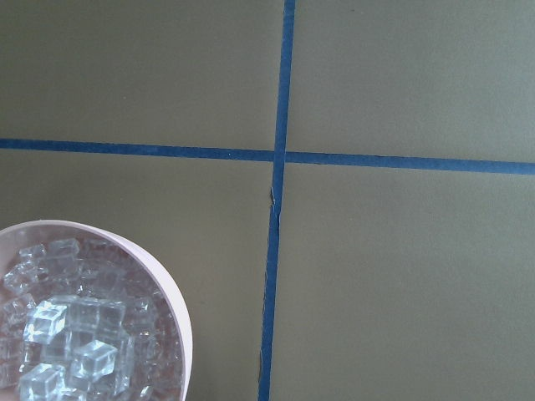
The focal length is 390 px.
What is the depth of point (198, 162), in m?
0.363
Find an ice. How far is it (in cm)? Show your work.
Position in the image: (94, 359)
Endpoints: (73, 353), (113, 368)
Apparent size = √((113 − 73)² + (368 − 353)²) = 43 px
Physical size ≈ 3.6 cm
Depth = focal length × physical size / apparent size = 390 × 3.6 / 43 = 32.7 cm
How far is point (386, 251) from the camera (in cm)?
34.4
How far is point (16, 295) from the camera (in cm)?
32.8
